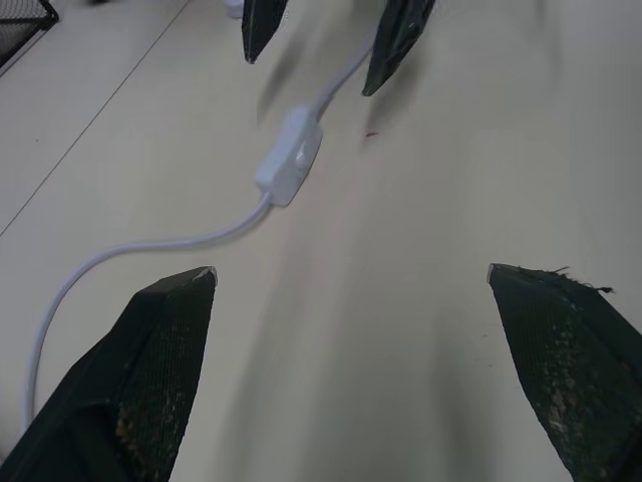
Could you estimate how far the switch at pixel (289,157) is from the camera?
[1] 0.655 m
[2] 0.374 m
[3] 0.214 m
3
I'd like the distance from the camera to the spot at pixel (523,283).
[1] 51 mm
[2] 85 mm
2
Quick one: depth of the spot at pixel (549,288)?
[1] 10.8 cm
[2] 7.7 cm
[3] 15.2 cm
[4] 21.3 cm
2
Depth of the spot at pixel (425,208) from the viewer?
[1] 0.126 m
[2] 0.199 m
2
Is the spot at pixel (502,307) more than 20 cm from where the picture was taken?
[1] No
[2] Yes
1
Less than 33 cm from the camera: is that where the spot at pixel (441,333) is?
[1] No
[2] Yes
2
